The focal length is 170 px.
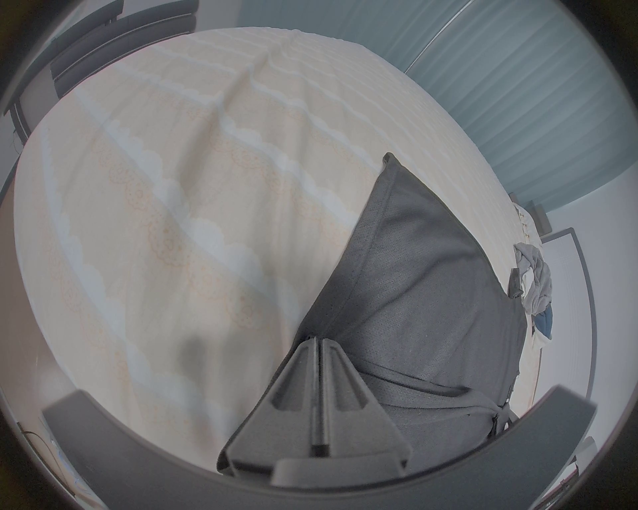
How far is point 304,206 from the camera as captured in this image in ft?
0.38

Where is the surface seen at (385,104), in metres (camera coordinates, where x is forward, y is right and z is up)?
(0.238, 0.123, 0.276)

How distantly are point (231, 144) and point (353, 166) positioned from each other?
10.5 cm

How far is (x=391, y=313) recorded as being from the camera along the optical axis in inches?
4.52

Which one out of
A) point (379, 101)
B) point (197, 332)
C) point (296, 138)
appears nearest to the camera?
point (197, 332)

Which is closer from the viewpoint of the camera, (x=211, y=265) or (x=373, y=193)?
(x=211, y=265)

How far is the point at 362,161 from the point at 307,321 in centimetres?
15.1

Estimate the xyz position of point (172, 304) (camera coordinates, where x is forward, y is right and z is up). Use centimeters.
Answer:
(6.9, -7.3, -2.5)

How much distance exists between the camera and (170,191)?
0.255 ft

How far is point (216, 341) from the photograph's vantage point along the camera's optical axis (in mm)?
74

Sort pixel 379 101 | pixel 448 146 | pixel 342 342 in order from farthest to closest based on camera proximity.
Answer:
pixel 448 146
pixel 379 101
pixel 342 342

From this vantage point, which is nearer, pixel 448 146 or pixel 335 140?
pixel 335 140

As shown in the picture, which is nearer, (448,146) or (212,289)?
(212,289)

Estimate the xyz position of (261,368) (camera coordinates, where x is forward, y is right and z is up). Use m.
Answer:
(0.078, -0.030, -0.060)

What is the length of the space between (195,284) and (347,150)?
0.545ft

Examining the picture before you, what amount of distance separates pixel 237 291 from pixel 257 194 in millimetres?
61

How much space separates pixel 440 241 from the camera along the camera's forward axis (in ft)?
0.52

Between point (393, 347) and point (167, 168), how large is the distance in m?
0.19

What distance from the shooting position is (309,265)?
0.346 ft

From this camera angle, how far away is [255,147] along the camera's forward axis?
0.369ft

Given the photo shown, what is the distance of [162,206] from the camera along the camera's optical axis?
74mm

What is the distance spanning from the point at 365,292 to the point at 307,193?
0.261 ft

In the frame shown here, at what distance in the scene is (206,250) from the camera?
83 mm
